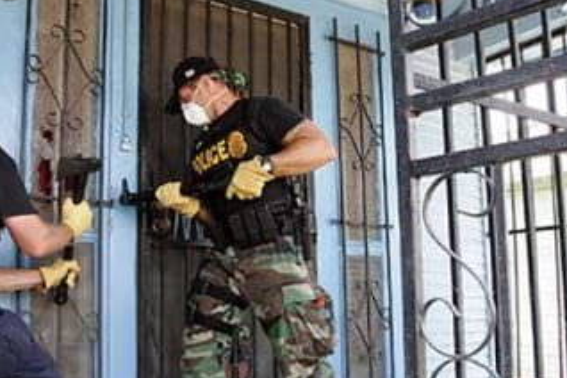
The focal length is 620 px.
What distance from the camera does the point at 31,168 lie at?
2778 millimetres

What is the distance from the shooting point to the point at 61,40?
2.98 m

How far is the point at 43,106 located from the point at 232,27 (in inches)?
49.8

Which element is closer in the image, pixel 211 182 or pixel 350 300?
pixel 211 182

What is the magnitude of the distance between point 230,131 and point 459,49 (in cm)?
312

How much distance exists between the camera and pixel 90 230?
287 centimetres

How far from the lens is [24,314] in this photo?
2624 mm

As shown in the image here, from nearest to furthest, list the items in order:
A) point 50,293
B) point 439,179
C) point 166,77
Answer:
point 439,179
point 50,293
point 166,77

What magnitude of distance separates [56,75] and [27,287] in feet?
3.45

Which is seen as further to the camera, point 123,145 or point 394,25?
point 123,145

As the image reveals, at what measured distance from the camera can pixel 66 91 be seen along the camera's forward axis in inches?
116

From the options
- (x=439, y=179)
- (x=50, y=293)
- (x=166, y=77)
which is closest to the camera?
(x=439, y=179)

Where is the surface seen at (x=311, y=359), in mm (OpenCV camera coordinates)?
(114, 721, 2581)

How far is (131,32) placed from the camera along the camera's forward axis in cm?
318

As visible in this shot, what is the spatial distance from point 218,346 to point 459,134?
3043mm

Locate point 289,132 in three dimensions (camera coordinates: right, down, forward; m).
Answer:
(0.02, -0.24, 2.71)

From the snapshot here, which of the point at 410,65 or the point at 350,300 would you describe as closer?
the point at 410,65

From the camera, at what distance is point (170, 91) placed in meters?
3.31

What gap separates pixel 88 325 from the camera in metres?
2.79

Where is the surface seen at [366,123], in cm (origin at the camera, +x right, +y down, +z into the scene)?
(53, -42, 419)

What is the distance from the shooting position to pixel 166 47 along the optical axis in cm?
334

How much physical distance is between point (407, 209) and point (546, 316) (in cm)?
825

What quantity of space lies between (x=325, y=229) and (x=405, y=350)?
202cm
